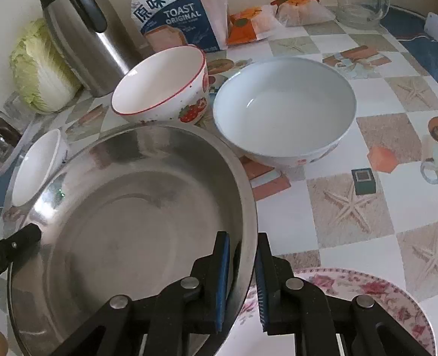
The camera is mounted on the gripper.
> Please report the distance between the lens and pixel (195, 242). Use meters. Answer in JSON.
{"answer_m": 0.158}
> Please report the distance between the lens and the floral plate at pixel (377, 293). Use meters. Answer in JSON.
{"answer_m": 0.110}
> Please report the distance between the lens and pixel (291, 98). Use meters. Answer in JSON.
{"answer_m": 0.198}
